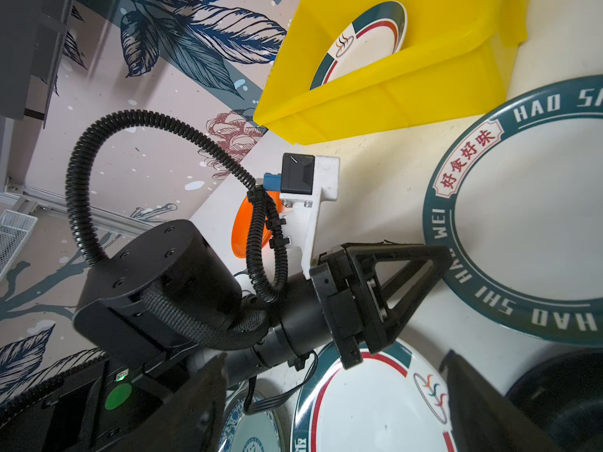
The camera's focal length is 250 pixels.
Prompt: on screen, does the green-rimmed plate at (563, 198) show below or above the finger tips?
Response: Above

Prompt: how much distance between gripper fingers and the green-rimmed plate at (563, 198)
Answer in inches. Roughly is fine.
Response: 8 inches

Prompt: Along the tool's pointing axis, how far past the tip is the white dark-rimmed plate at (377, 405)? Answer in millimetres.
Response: 72 millimetres

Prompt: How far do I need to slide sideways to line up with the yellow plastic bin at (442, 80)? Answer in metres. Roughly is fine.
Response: 0.09 metres right

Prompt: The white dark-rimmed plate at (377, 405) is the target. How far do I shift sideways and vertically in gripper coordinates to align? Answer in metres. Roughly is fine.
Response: 0.04 metres right, 0.15 metres down

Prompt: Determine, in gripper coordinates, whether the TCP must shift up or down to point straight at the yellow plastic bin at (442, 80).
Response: Up

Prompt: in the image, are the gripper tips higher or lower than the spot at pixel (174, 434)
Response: Higher

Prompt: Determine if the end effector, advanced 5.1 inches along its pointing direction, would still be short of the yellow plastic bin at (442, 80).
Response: Yes

